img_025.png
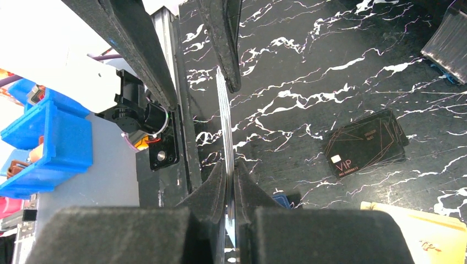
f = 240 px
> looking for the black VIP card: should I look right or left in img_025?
right
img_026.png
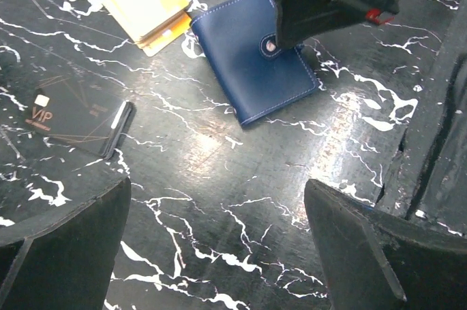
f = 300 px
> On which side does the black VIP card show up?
left
